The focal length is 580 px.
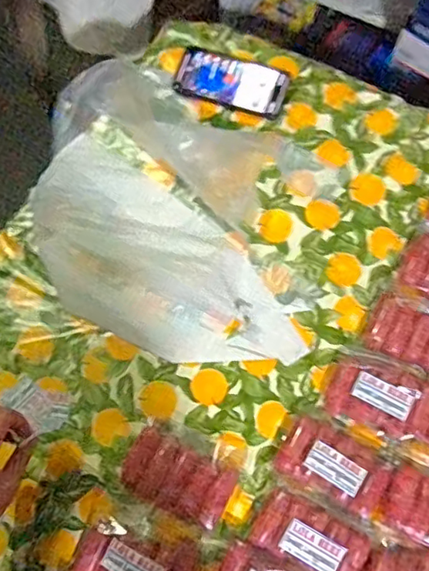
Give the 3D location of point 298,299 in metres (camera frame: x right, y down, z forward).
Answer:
(0.112, 0.019, 0.765)

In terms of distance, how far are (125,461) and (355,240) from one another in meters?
0.417

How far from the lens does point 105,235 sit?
30.43 inches

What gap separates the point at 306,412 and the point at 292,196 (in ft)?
0.976

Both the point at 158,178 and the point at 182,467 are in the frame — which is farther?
the point at 158,178

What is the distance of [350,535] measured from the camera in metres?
0.657

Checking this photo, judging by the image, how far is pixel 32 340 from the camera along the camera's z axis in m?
0.756

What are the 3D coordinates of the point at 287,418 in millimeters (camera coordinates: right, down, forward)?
(92, 167, 717)

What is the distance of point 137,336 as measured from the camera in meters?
0.760

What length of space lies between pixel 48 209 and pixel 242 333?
0.303m

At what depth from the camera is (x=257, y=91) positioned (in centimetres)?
83.3

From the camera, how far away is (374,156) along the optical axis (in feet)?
2.679

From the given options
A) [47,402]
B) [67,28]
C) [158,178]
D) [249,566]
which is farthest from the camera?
[67,28]

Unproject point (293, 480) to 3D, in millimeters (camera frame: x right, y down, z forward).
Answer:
(94, 233, 675)

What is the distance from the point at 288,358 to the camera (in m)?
0.743

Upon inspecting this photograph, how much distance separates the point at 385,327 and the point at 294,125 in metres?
0.320

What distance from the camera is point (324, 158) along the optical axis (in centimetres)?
82.1

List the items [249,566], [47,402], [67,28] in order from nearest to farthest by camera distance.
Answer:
[249,566] → [47,402] → [67,28]

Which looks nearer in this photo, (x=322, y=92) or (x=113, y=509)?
(x=113, y=509)

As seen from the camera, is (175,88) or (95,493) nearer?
(95,493)

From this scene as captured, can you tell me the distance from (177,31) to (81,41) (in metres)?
0.303

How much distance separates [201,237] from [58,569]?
17.40 inches

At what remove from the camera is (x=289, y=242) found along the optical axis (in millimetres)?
787
